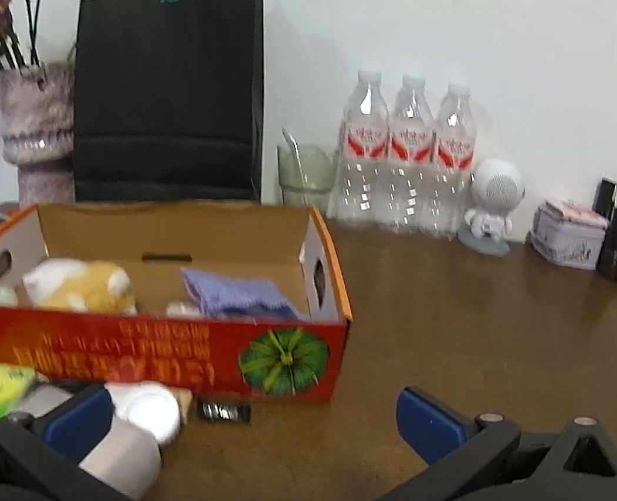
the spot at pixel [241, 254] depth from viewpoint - 48 cm
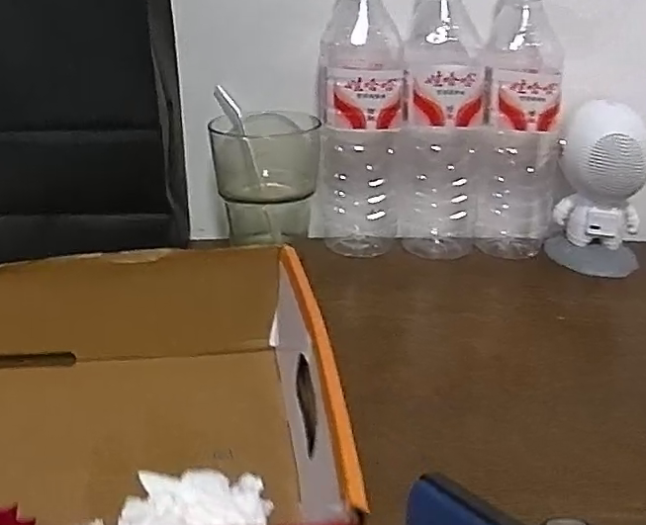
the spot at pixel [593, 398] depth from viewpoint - 42 cm
